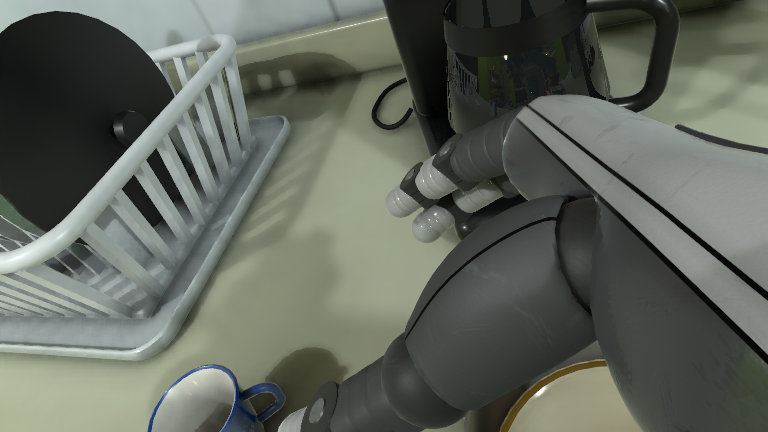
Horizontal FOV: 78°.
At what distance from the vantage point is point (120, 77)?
0.471 meters

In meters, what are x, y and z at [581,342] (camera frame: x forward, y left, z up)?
(0.084, -0.035, -0.023)

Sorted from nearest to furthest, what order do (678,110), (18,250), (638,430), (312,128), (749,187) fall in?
(749,187) < (638,430) < (18,250) < (678,110) < (312,128)

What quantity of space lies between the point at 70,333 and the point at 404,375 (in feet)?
1.589

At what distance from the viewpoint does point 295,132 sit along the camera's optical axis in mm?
613

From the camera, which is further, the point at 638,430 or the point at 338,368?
the point at 338,368

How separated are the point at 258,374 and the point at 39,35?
345mm

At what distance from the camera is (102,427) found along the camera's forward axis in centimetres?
37.5

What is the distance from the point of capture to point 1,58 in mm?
380

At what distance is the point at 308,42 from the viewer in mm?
650

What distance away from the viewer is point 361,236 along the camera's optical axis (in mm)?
436

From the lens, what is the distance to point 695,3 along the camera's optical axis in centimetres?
51.6

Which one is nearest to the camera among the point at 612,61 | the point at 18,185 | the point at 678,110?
the point at 18,185

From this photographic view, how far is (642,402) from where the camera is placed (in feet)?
0.213

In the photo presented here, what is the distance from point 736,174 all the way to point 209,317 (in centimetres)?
42.5

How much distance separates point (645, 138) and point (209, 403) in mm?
326

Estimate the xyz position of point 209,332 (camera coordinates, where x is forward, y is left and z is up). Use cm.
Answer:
(41.1, 15.2, -10.1)

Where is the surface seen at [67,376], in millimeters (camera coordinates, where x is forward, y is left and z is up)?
(427, 286, -145)

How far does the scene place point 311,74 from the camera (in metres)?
0.687

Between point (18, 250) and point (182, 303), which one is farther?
point (182, 303)

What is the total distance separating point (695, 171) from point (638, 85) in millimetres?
463

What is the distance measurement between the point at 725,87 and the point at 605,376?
1.039 feet

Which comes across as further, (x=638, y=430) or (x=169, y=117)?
(x=169, y=117)
